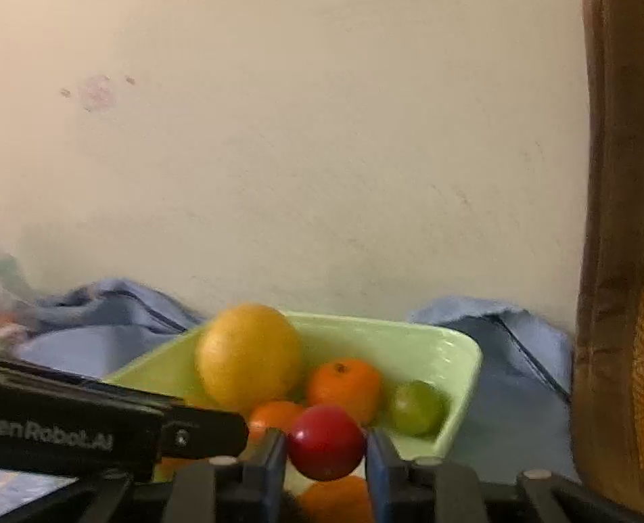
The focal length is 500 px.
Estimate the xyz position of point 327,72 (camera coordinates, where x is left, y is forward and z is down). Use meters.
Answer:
(-0.003, 0.297, -0.117)

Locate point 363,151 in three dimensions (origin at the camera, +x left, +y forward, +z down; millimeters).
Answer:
(-26, 308, -69)

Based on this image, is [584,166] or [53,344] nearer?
[584,166]

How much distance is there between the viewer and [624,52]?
0.205m

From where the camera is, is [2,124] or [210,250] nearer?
[210,250]

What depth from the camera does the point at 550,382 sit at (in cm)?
27.7

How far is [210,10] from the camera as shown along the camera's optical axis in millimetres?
307

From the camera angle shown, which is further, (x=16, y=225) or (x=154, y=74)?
(x=16, y=225)

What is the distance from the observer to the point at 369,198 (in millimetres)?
319

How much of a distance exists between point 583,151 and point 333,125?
151 mm

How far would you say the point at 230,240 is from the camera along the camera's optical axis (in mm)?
371

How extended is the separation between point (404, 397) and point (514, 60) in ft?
0.644

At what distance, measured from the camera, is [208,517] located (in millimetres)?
70

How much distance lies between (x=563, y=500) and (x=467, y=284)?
0.810ft

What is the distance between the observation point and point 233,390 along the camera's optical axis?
0.261m

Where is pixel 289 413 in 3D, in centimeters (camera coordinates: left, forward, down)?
(1.7, 25.1, 7.8)

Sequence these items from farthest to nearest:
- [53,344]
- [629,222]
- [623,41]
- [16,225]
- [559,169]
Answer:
[16,225]
[53,344]
[559,169]
[629,222]
[623,41]

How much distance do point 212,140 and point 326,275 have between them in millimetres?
125

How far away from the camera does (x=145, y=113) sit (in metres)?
0.356

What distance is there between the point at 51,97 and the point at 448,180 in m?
0.340

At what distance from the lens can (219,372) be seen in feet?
0.864

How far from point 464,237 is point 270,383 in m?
0.146

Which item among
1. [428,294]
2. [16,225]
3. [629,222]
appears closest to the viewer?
[629,222]
